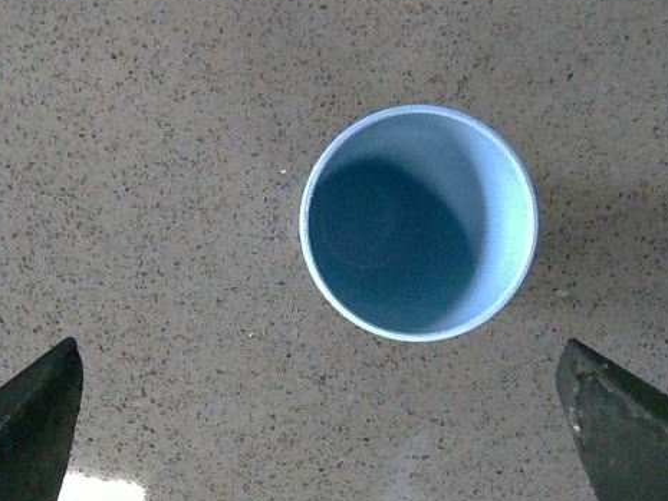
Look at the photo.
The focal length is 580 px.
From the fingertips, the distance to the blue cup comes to 20.3 centimeters.
